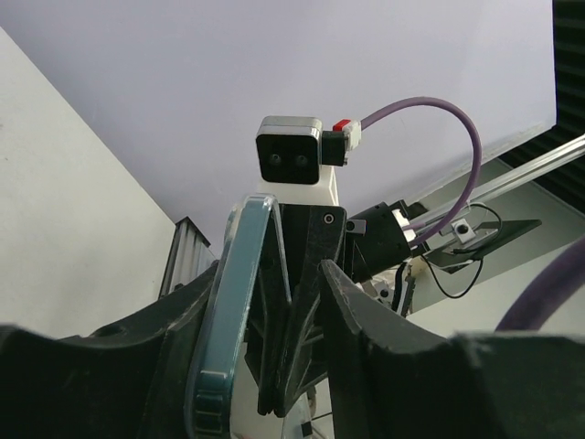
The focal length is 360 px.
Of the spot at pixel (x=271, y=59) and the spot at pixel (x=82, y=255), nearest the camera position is the spot at pixel (x=82, y=255).
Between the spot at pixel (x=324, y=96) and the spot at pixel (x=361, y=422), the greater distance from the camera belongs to the spot at pixel (x=324, y=96).
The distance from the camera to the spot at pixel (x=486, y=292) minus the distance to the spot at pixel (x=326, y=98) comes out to 1.74 meters.
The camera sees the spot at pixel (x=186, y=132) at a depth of 0.72 meters.
